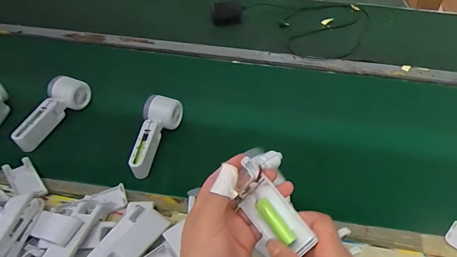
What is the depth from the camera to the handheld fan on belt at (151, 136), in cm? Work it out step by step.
Edges: (166, 96), (142, 179)
Actual size across the view ≈ 15.4 cm
Size in the image = √((166 − 142)² + (179 − 96)²) = 86 px
Focal length ≈ 340 px
Depth = focal length × actual size ÷ size in the image = 340 × 15.4 ÷ 86 = 60.9 cm
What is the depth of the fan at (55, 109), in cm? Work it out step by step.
Edges: (19, 147), (85, 82)
Actual size across the view ≈ 17.9 cm
Size in the image = √((85 − 19)² + (147 − 82)²) = 93 px
Depth = focal length × actual size ÷ size in the image = 340 × 17.9 ÷ 93 = 65.4 cm
